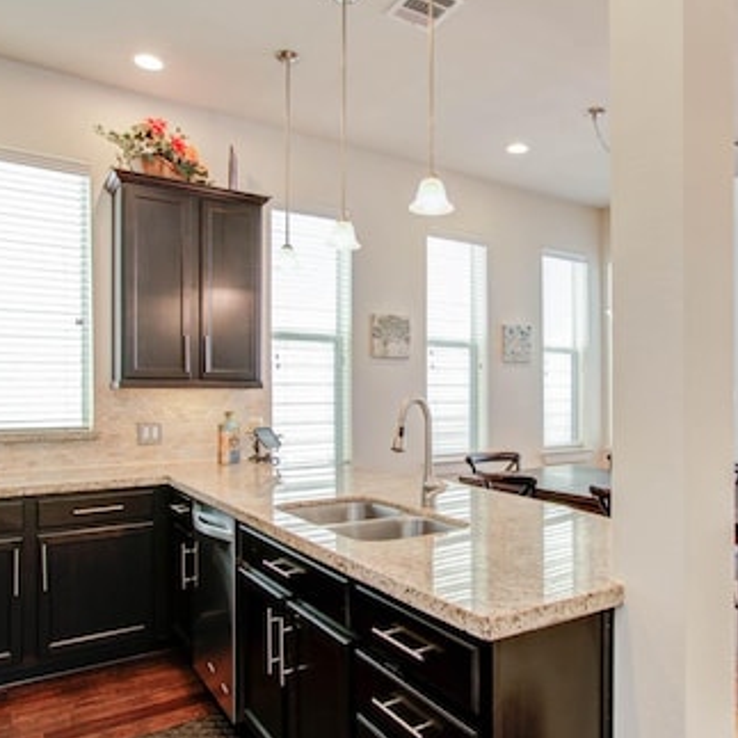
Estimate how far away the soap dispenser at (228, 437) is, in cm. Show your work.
Edges: (229, 410), (229, 464)
Physical size ~ 33.2 cm
Size in pixels = 464 - 410 = 54 px
Focal length ~ 640 px
Distance from the camera = focal length * physical size / size in pixels = 640 * 33.2 / 54 = 393.5 cm
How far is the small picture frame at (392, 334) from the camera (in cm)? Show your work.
Edges: (390, 313), (390, 360)
Physical size ~ 34.0 cm
Size in pixels = 360 - 313 = 47 px
Distance from the camera = focal length * physical size / size in pixels = 640 * 34.0 / 47 = 463.0 cm
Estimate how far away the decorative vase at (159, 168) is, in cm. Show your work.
Edges: (136, 165), (182, 177)
Physical size ~ 25.7 cm
Size in pixels = sqrt((182 - 136)**2 + (177 - 165)**2) = 48 px
Distance from the camera = focal length * physical size / size in pixels = 640 * 25.7 / 48 = 342.7 cm
